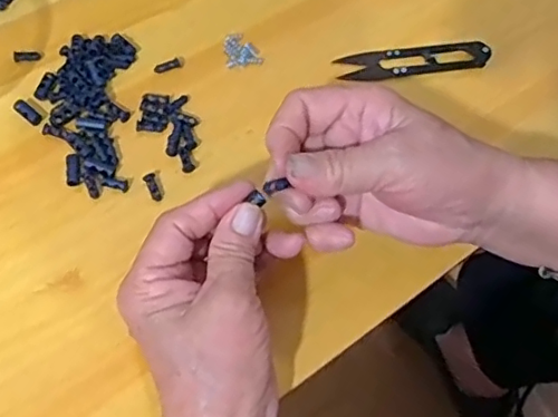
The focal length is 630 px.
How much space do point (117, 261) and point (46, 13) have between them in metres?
0.184

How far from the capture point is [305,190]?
0.286 meters

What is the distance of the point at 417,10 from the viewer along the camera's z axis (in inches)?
17.81

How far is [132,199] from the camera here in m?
0.347

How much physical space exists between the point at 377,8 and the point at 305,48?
0.232ft

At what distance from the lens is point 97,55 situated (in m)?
0.380

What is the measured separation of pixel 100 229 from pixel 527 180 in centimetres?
21.3

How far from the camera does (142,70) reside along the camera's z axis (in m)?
0.387

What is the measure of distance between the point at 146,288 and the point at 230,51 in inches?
7.45

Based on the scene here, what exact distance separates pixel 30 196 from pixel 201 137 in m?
0.104

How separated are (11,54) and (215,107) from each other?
0.440 ft

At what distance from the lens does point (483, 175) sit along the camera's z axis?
285 millimetres

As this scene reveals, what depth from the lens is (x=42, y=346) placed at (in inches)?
12.09

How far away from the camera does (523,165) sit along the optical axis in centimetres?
29.8

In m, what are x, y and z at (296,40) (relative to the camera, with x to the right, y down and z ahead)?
(0.010, -0.113, 0.416)

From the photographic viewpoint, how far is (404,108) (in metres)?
0.293

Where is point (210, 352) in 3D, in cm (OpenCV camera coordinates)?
(-2.9, 5.7, 25.6)

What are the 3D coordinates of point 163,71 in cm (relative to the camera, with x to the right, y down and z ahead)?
(-7.4, -8.7, 38.9)
